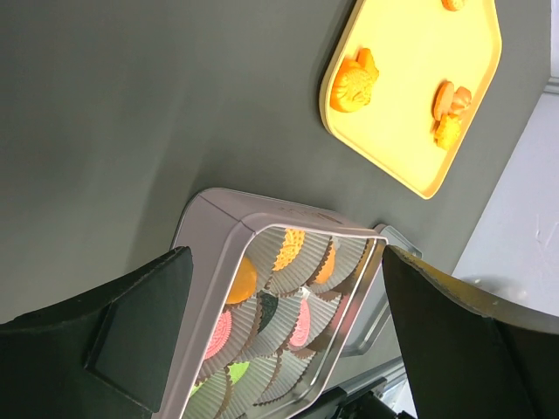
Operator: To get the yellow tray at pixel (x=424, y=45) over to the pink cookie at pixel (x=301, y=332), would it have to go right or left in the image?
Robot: left
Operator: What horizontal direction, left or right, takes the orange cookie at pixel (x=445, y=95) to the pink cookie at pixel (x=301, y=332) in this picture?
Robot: left
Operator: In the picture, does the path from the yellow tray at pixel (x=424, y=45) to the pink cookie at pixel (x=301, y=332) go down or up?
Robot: down
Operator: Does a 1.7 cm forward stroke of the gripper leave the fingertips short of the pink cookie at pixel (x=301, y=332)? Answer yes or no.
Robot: Yes.
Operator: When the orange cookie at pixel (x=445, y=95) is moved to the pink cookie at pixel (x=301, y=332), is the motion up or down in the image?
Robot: down
